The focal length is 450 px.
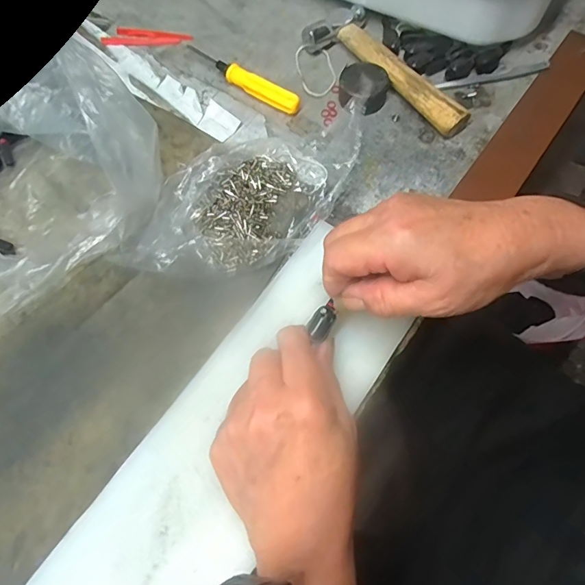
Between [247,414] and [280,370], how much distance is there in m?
0.030

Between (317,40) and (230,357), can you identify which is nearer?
(230,357)

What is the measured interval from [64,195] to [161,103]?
0.375ft

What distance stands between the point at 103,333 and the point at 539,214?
0.890ft

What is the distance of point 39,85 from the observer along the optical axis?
0.340m

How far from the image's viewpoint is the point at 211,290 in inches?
12.23

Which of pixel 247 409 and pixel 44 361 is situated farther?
pixel 44 361

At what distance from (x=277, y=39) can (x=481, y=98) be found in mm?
188

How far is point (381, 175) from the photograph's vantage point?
346mm

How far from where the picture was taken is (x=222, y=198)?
1.065 ft

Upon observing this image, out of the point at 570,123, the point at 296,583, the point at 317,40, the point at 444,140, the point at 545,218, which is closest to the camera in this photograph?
the point at 296,583

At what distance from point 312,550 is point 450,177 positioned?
0.269 metres

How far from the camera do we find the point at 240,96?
0.383 metres

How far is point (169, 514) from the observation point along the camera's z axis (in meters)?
0.252

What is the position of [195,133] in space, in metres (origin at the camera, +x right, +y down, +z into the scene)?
(-0.079, -0.129, 0.365)

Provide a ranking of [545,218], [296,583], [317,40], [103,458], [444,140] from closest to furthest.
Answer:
[296,583] < [545,218] < [103,458] < [444,140] < [317,40]

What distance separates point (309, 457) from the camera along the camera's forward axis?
212 millimetres

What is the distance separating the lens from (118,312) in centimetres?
31.0

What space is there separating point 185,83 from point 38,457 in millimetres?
310

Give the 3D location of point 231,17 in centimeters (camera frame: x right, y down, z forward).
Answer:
(-5.7, -25.9, 42.4)

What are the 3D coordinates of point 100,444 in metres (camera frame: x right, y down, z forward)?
(-0.118, 0.093, 0.277)

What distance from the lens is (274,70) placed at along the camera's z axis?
39.4cm

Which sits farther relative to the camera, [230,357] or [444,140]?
[444,140]
